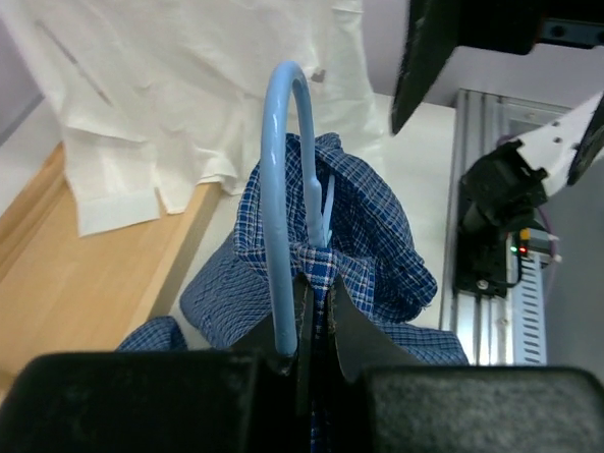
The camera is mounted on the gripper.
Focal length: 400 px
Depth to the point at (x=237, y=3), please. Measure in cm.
43.2 centimeters from the camera.
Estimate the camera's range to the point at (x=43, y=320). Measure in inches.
About 19.2 inches from the camera.
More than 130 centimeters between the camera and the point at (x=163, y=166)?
no
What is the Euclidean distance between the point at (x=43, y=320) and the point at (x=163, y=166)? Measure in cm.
Approximately 25.9 centimeters.
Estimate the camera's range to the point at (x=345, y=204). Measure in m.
0.221 meters or so.
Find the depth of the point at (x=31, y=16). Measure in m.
The depth is 0.495 meters.
